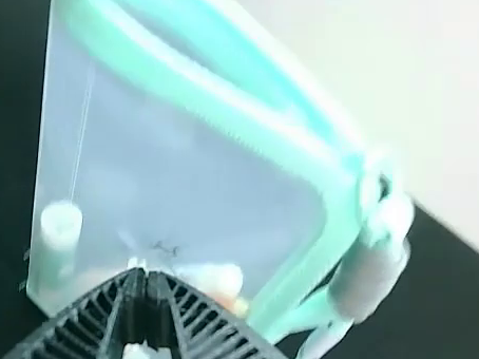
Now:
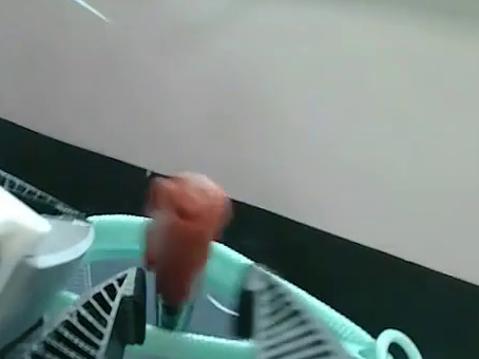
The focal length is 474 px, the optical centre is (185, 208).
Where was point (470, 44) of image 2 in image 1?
out of view
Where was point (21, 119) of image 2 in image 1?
out of view
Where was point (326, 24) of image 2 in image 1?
out of view
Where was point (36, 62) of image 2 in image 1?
out of view
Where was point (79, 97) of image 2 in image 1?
out of view
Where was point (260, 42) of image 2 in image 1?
out of view
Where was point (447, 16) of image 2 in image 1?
out of view
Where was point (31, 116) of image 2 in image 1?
out of view
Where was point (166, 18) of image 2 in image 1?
out of view
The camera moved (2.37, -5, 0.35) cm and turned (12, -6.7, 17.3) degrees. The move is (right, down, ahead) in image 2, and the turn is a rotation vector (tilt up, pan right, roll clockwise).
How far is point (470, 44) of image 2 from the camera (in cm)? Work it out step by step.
In image 1: out of view, so can't triangulate
Depth by eye ≈ 31.0 cm
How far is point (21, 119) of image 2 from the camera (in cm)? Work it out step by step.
In image 1: out of view, so can't triangulate
Depth by eye ≈ 63.6 cm
